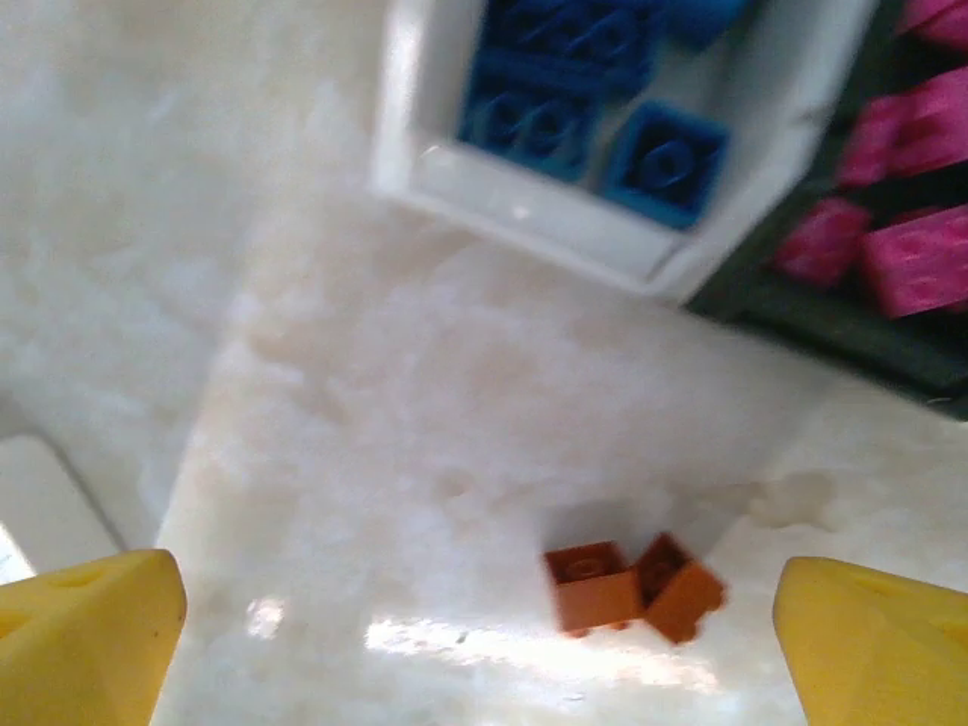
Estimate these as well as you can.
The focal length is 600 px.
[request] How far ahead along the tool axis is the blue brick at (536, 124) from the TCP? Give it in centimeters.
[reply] That'd be 16.6 centimeters.
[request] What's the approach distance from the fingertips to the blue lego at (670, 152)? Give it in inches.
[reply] Around 5.7 inches forward.
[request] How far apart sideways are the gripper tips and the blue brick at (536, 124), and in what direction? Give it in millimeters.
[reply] From here, 21 millimeters right.
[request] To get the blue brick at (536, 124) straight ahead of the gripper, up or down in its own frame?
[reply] Move up.
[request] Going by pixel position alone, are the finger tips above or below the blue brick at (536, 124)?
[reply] In the image, the finger tips are below the blue brick at (536, 124).
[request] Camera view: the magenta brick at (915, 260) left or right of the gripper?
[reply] Looks like right.
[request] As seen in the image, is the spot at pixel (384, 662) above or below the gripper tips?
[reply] In the image, the spot at pixel (384, 662) is below the gripper tips.
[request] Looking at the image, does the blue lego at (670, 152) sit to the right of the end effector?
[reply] yes
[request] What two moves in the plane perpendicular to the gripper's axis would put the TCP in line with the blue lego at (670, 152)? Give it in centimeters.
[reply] Move 6.5 centimeters right and 5.0 centimeters up.
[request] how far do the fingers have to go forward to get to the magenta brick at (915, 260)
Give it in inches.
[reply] Approximately 5.1 inches.
